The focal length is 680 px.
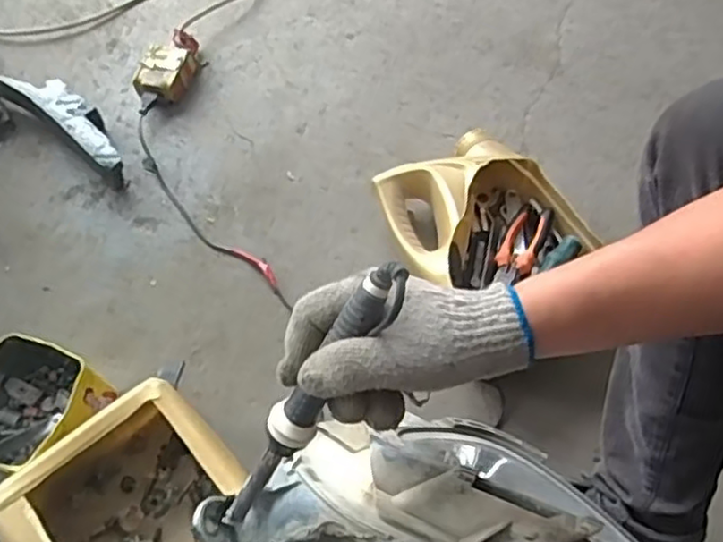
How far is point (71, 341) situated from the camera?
2.790 ft

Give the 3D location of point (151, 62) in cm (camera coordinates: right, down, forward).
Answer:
(-32.1, -32.0, 103.3)

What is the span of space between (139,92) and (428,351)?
0.822 meters

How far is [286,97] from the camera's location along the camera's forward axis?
3.399ft

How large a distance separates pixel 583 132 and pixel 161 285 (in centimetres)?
62.8

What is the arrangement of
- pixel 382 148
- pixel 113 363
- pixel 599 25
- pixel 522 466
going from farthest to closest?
pixel 599 25, pixel 382 148, pixel 113 363, pixel 522 466

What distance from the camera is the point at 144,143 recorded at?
1.001 m

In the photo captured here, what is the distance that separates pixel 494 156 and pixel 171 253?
0.443 metres

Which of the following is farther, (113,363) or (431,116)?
(431,116)

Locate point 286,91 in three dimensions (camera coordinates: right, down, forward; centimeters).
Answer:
(-11.5, -27.7, 104.1)

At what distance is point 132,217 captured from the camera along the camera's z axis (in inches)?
36.95

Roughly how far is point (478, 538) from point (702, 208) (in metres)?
0.245

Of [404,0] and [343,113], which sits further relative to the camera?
[404,0]

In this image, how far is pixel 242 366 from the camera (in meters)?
0.808

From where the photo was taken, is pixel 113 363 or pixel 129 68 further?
pixel 129 68

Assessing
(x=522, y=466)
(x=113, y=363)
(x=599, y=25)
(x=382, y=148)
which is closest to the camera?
(x=522, y=466)

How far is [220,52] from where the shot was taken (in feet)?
3.585

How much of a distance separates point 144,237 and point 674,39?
0.865 m

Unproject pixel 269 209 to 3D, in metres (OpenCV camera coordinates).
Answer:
(-0.126, -0.085, 0.932)

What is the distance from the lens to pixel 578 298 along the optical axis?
0.375 m

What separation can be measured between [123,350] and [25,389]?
0.115m

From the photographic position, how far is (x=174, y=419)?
693mm

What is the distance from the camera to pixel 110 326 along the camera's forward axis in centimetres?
85.9
